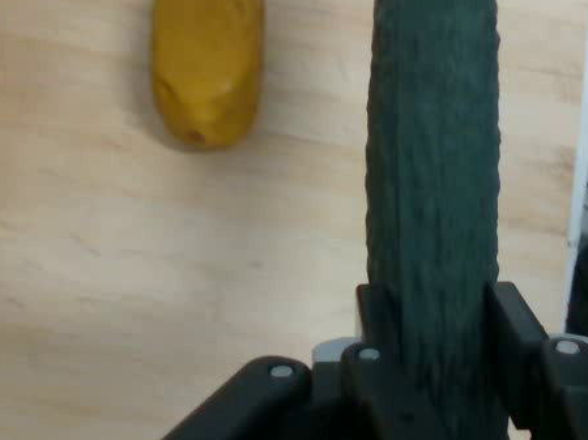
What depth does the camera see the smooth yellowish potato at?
~342mm

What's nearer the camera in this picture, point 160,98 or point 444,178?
Point 444,178

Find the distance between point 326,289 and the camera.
~367mm

